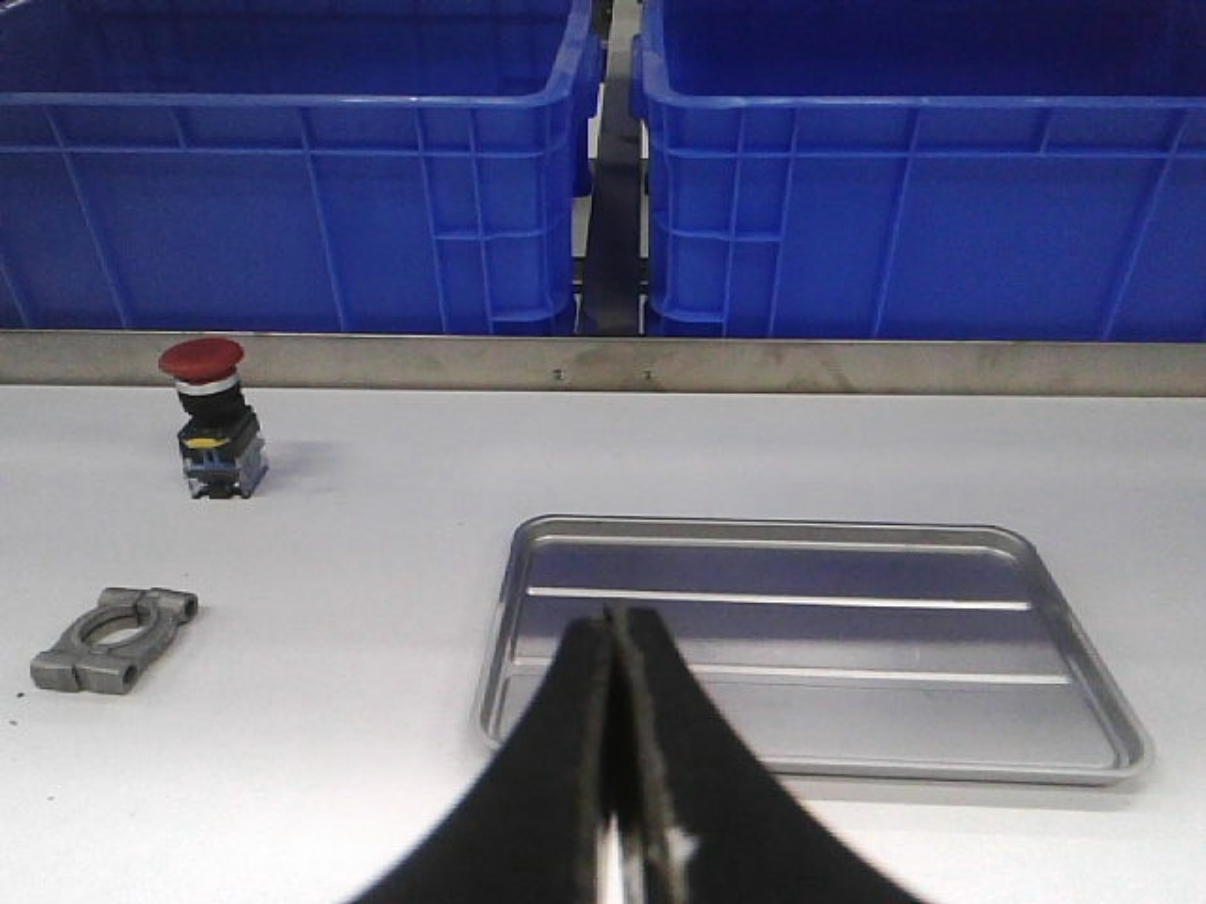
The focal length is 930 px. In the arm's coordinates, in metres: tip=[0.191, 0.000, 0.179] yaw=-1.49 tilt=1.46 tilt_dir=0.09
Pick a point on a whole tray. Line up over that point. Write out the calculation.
Whole tray: pixel (811, 650)
Where the gripper would land: below the image
Error right in the image ≈ 0.072 m
Error up in the image ≈ 0.203 m
Image right, in the arm's axes = (cos(yaw), sin(yaw)) = (cos(-1.49), sin(-1.49)) = (0.081, -0.997)
Image up, in the arm's axes = (-sin(yaw), cos(yaw)) = (0.997, 0.081)
Move = error right × image right + error up × image up = 0.072 × (0.081, -0.997) + 0.203 × (0.997, 0.081) = (0.208, -0.055) m
Target = tip + move = (0.191, 0.000) + (0.208, -0.055) = (0.399, -0.055) m
Distance to move = √(0.208² + (-0.055)²) = 0.215 m
Lined up already (within 0.02 m)? 0.215 ≥ 0.02, so no
